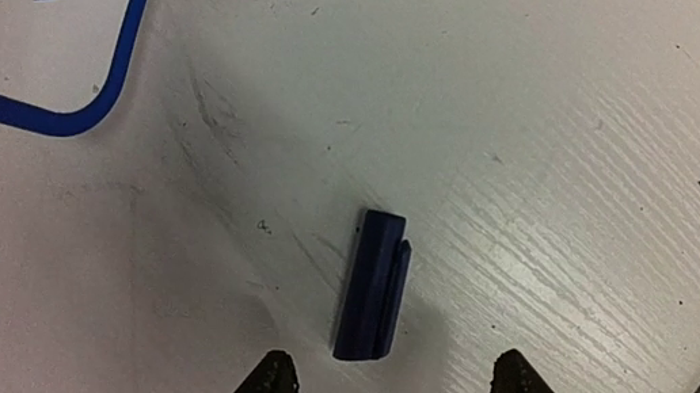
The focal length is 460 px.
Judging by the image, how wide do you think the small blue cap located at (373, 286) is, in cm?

1.5 centimetres

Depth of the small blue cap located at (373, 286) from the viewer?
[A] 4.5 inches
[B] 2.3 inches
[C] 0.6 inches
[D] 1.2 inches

[A]

